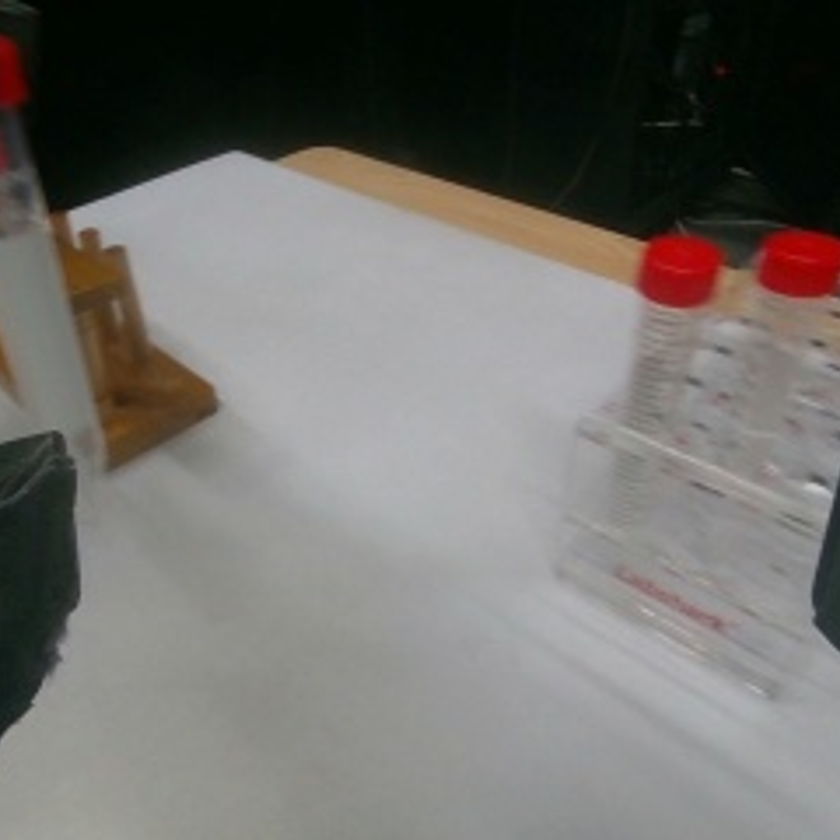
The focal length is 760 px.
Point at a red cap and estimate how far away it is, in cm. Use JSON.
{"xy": [684, 257], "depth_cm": 19.7}
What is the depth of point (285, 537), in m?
0.300
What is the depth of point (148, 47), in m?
1.223
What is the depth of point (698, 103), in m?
1.789
